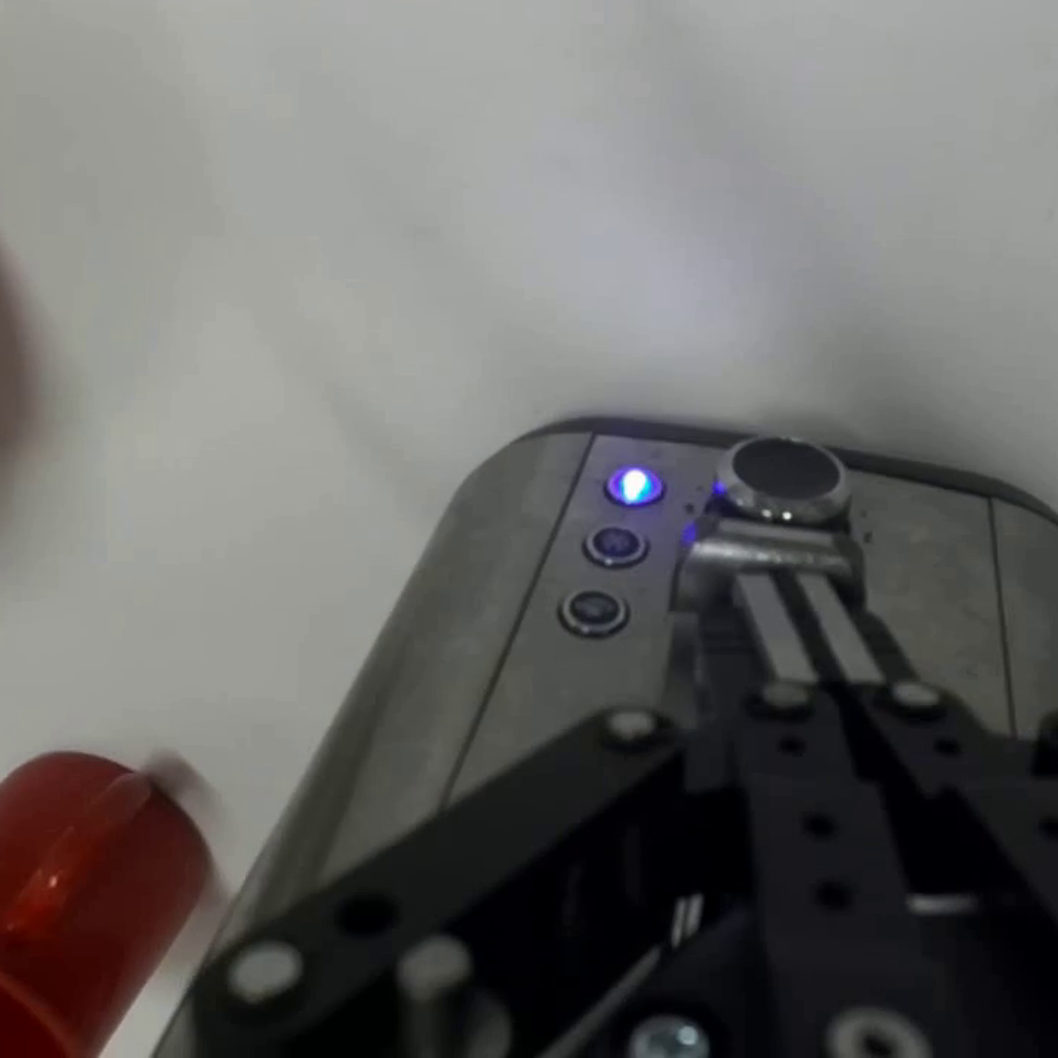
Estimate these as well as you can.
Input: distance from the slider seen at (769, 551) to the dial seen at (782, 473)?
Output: 17 millimetres.
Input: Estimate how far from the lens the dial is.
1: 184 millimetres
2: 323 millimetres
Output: 1
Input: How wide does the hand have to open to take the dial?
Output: 22 millimetres.
